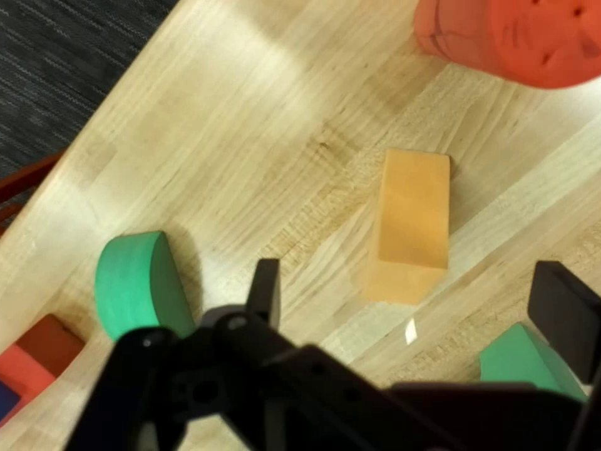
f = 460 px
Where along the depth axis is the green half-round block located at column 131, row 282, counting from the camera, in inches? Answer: 10.8 inches
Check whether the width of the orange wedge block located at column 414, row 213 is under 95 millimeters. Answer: Yes
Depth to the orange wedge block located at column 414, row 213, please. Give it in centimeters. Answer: 25.3 centimeters
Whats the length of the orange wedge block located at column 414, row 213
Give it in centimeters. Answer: 9.6 centimeters
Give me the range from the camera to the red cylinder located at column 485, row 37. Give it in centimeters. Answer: 11.3 centimeters
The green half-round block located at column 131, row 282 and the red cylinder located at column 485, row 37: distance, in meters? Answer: 0.238 meters
